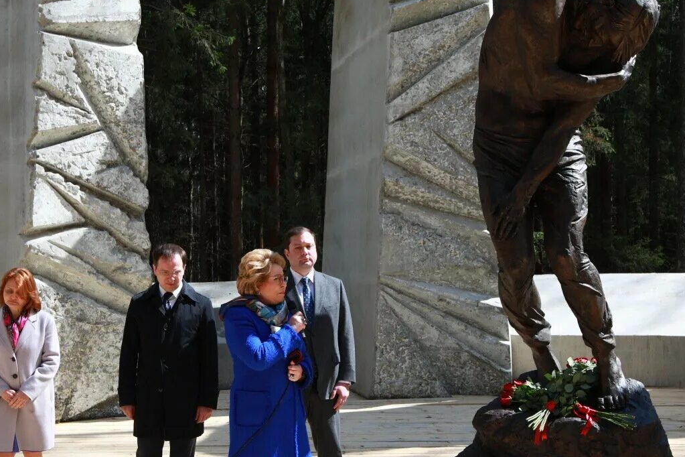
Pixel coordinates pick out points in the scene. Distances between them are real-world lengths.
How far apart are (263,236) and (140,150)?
1043 centimetres

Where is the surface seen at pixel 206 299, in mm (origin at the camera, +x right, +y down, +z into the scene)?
(-648, 336, 5074)

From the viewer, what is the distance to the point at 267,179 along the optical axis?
1891 cm

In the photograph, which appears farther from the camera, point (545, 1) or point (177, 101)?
point (177, 101)

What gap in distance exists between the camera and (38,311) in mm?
5158

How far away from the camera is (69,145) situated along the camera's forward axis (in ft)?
28.6

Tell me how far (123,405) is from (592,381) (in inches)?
83.4

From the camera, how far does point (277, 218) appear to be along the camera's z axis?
17.9m

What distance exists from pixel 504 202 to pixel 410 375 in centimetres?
554

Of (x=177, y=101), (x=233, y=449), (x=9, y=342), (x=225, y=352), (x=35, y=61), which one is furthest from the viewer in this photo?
(x=177, y=101)

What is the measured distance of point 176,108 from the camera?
748 inches

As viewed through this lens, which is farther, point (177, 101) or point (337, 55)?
point (177, 101)

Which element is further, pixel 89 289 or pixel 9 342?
pixel 89 289

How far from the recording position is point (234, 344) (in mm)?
4163

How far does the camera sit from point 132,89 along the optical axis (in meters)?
9.16

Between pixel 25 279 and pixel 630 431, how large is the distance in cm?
285

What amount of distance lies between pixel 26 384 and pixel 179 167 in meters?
15.9

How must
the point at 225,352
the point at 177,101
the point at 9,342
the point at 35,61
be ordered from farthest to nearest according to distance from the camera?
the point at 177,101
the point at 225,352
the point at 35,61
the point at 9,342

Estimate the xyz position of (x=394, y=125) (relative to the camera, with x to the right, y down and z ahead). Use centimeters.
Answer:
(49, -97, 1034)

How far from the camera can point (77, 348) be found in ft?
28.5

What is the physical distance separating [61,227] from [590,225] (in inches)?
550

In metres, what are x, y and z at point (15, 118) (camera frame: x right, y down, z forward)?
(-2.66, -0.89, 8.67)

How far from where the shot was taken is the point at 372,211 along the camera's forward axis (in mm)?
10567
